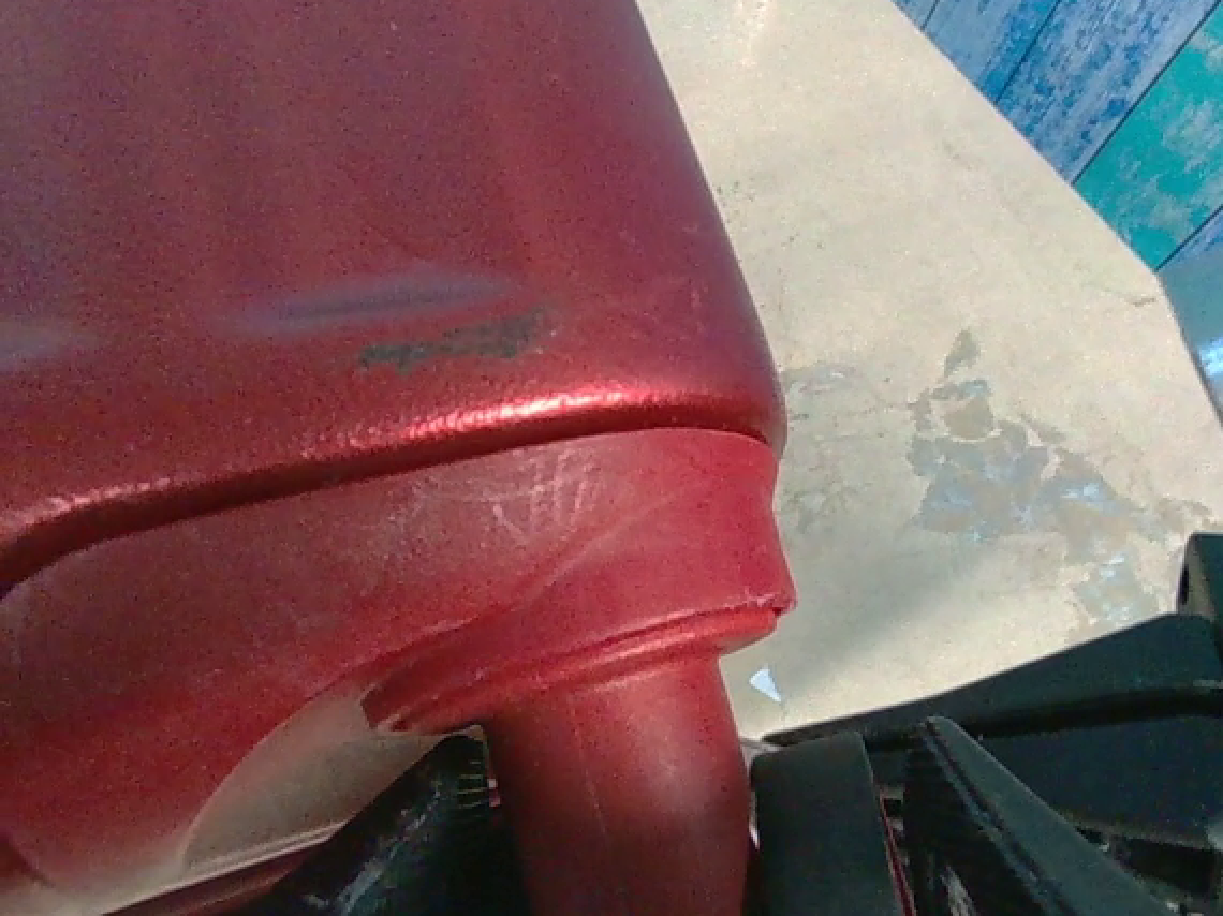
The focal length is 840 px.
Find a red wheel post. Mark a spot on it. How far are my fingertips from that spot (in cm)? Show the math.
Where the fingertips would meet: at (696, 774), depth ≈ 9.5 cm
Red wheel post: at (623, 824), depth ≈ 7.7 cm
Forward = object depth - fingertip depth = 7.7 - 9.5 = -1.8 cm
Right of the fingertips ≈ -0.7 cm
Down from the fingertips ≈ -0.2 cm
Distance = √(forward² + right² + down²) = √((-1.8)² + (-0.7)² + (-0.2)²) = 1.9 cm
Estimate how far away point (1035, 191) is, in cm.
48.2
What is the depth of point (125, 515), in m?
0.064
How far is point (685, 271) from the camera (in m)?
0.083
